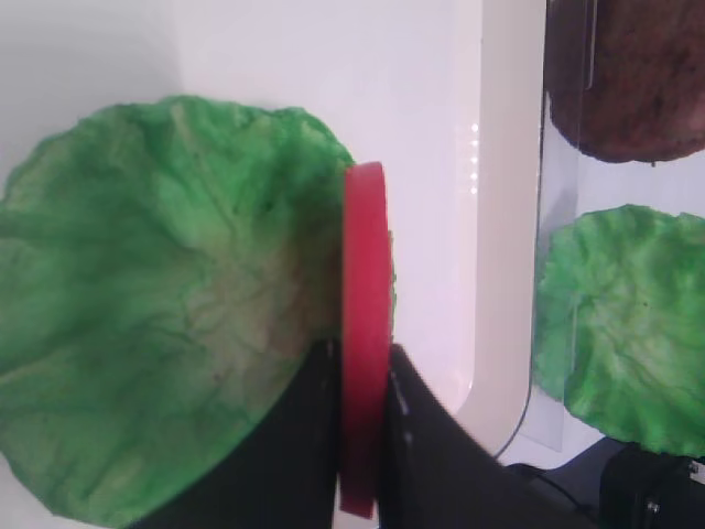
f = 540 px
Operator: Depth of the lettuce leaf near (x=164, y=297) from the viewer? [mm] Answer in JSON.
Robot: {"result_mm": 139}
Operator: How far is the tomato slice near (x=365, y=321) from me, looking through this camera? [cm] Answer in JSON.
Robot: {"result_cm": 9.5}
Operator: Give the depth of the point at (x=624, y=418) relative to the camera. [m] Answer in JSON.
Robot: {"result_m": 0.271}
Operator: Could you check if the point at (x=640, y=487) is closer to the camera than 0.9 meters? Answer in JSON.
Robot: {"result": true}
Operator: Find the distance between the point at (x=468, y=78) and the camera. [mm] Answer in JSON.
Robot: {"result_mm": 219}
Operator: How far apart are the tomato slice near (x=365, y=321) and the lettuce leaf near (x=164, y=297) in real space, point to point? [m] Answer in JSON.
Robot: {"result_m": 0.067}
